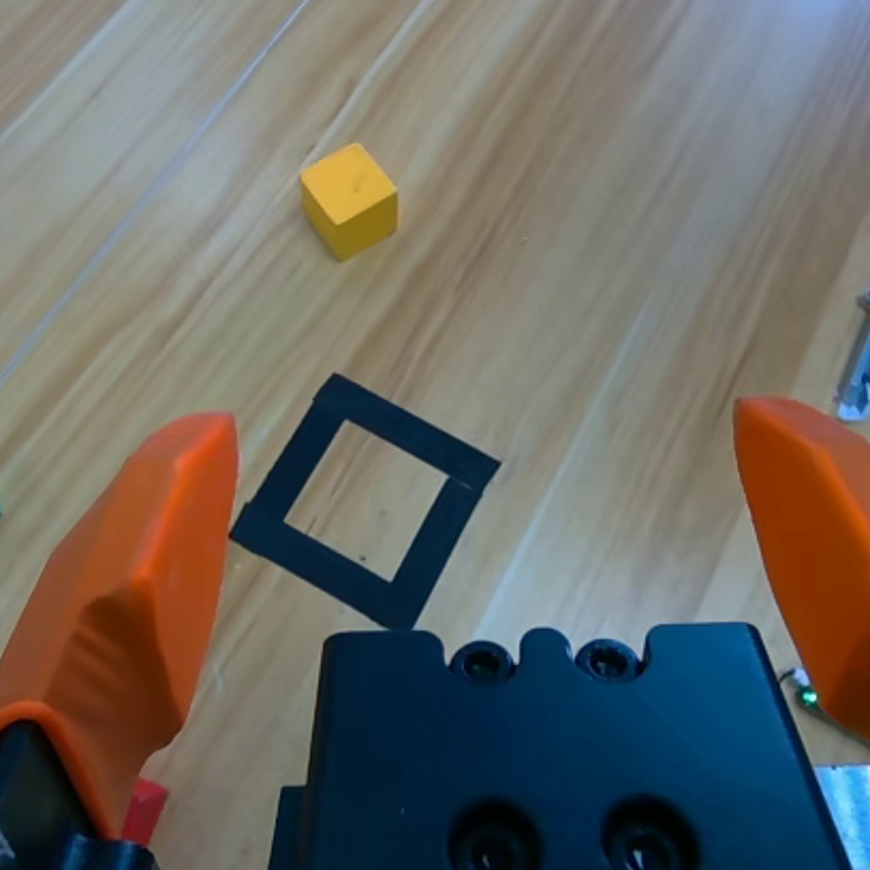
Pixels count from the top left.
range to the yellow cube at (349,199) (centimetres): 44.9
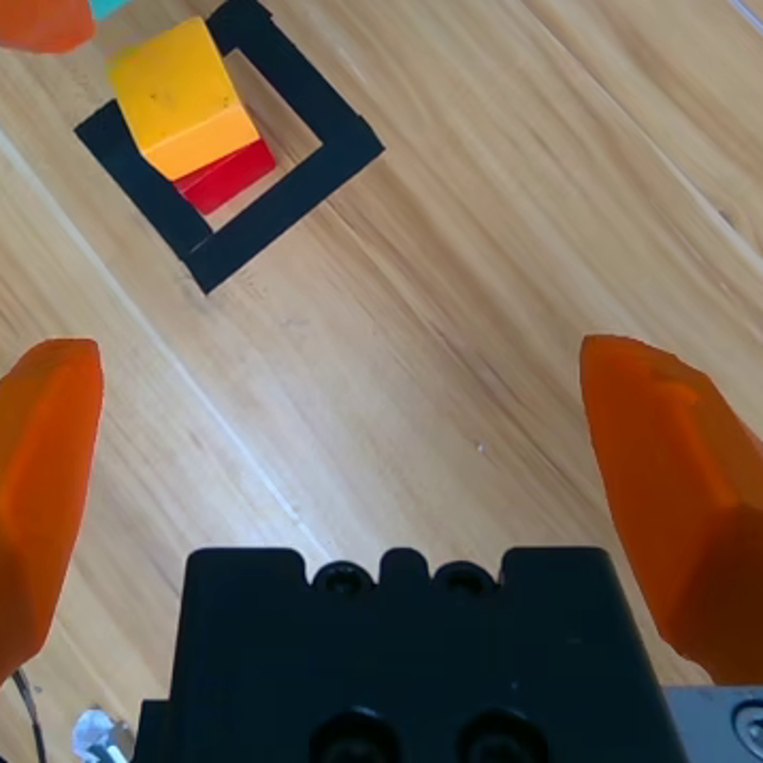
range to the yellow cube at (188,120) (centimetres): 29.7
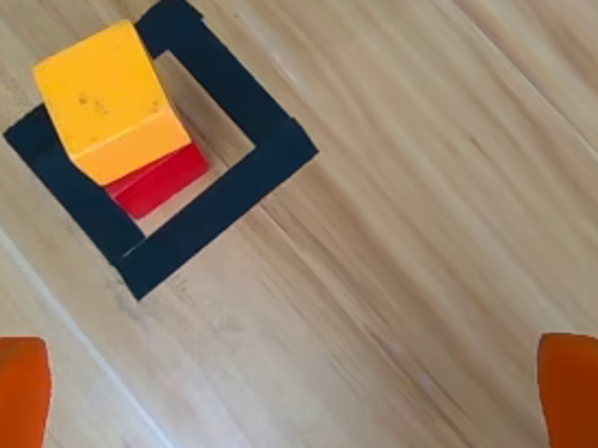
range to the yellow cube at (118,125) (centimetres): 30.0
